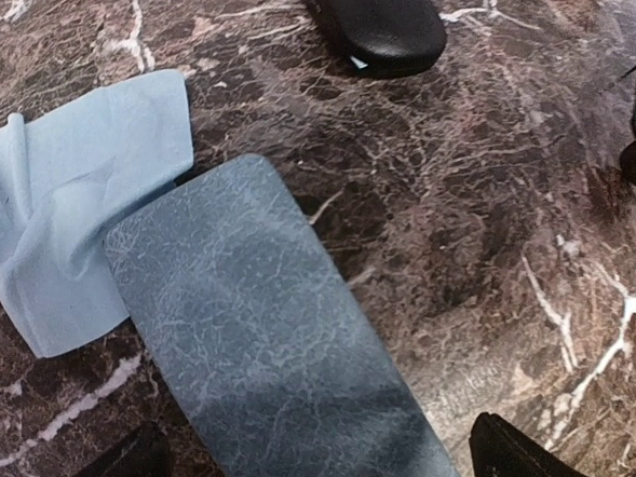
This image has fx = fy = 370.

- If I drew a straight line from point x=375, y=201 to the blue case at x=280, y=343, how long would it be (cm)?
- approximately 8 centimeters
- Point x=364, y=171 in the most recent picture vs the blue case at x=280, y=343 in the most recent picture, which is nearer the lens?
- the blue case at x=280, y=343 in the most recent picture
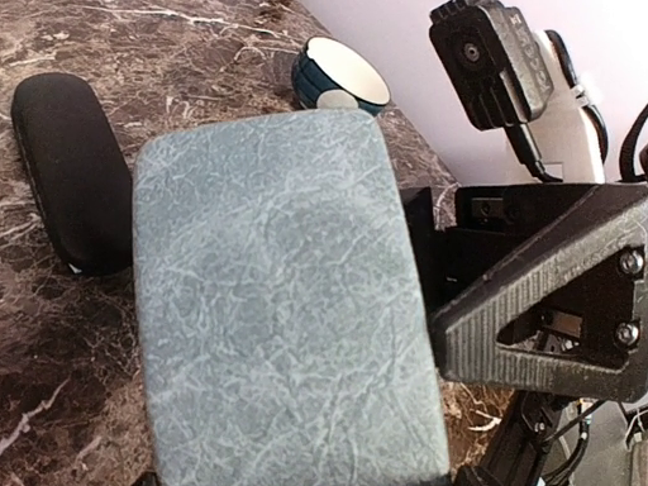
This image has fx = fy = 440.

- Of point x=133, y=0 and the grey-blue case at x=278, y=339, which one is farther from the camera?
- point x=133, y=0
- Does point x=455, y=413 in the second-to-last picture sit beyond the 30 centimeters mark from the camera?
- no
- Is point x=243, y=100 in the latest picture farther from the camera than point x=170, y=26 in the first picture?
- yes
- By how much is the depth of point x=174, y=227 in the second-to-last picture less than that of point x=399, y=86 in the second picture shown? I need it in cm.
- 60 centimeters
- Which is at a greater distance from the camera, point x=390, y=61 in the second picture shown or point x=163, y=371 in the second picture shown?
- point x=390, y=61 in the second picture shown
